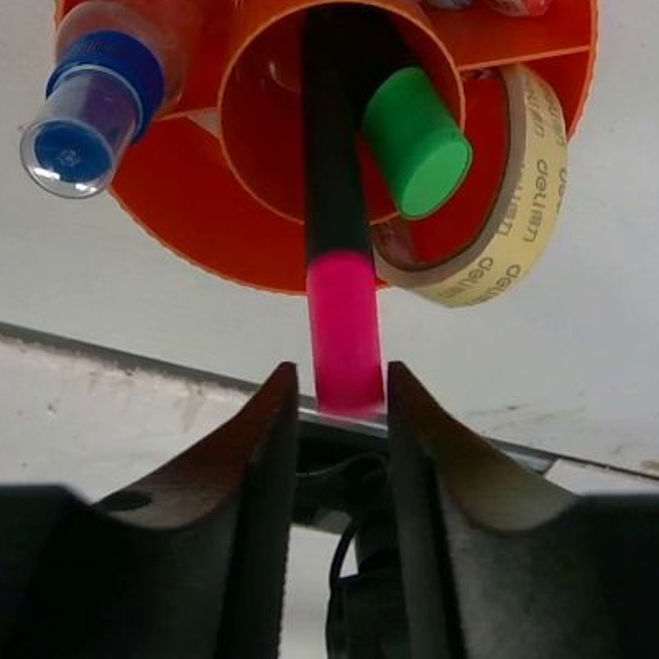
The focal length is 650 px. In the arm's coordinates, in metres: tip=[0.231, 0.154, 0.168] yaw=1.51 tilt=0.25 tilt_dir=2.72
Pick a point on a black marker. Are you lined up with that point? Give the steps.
Black marker: pixel (345, 332)
Where the gripper would land: (312, 91)
Error right in the picture ≈ 0.000 m
Error up in the picture ≈ 0.013 m, ignoring height (the point only appears below the landing spot because of the viewpoint)
Picture right, in the arm's axes = (cos(yaw), sin(yaw)) = (cos(1.51), sin(1.51)) = (0.061, 0.998)
Picture up, in the arm's axes = (-sin(yaw), cos(yaw)) = (-0.998, 0.061)
Move = error right × picture right + error up × picture up = 0.000 × (0.061, 0.998) + 0.013 × (-0.998, 0.061) = (-0.013, 0.001) m
New position = tip + move = (0.231, 0.154) + (-0.013, 0.001) = (0.218, 0.155) m
Length of the move = √((-0.013)² + 0.001²) = 0.013 m
Lined up (within 0.02 m)? 0.013 < 0.02, so yes
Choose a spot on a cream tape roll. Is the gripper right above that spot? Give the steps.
Cream tape roll: pixel (534, 183)
Where the gripper would land: (312, 91)
Error right in the picture ≈ 0.054 m
Error up in the picture ≈ 0.020 m, ignoring height (the point only appears below the landing spot because of the viewpoint)
Picture right, in the arm's axes = (cos(yaw), sin(yaw)) = (cos(1.51), sin(1.51)) = (0.061, 0.998)
Picture up, in the arm's axes = (-sin(yaw), cos(yaw)) = (-0.998, 0.061)
Move = error right × picture right + error up × picture up = 0.054 × (0.061, 0.998) + 0.020 × (-0.998, 0.061) = (-0.017, 0.055) m
New position = tip + move = (0.231, 0.154) + (-0.017, 0.055) = (0.214, 0.209) m
Length of the move = √((-0.017)² + 0.055²) = 0.058 m
Lined up (within 0.02 m)? 0.058 ≥ 0.02, so no
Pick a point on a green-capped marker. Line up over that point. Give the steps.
Green-capped marker: pixel (414, 140)
Where the gripper would land: (312, 91)
Error right in the picture ≈ 0.022 m
Error up in the picture ≈ 0.032 m, ignoring height (the point only appears below the landing spot because of the viewpoint)
Picture right, in the arm's axes = (cos(yaw), sin(yaw)) = (cos(1.51), sin(1.51)) = (0.061, 0.998)
Picture up, in the arm's axes = (-sin(yaw), cos(yaw)) = (-0.998, 0.061)
Move = error right × picture right + error up × picture up = 0.022 × (0.061, 0.998) + 0.032 × (-0.998, 0.061) = (-0.031, 0.024) m
New position = tip + move = (0.231, 0.154) + (-0.031, 0.024) = (0.200, 0.178) m
Length of the move = √((-0.031)² + 0.024²) = 0.039 m
Lined up before moving (within 0.02 m)? 0.039 ≥ 0.02, so no
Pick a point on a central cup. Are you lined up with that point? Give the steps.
Central cup: pixel (262, 115)
Where the gripper would land: (312, 91)
Error right in the picture ≈ -0.018 m
Error up in the picture ≈ 0.025 m, ignoring height (the point only appears below the landing spot because of the viewpoint)
Picture right, in the arm's axes = (cos(yaw), sin(yaw)) = (cos(1.51), sin(1.51)) = (0.061, 0.998)
Picture up, in the arm's axes = (-sin(yaw), cos(yaw)) = (-0.998, 0.061)
Move = error right × picture right + error up × picture up = -0.018 × (0.061, 0.998) + 0.025 × (-0.998, 0.061) = (-0.026, -0.016) m
New position = tip + move = (0.231, 0.154) + (-0.026, -0.016) = (0.205, 0.138) m
Length of the move = √((-0.026)² + (-0.016)²) = 0.031 m
Lined up (within 0.02 m)? 0.031 ≥ 0.02, so no
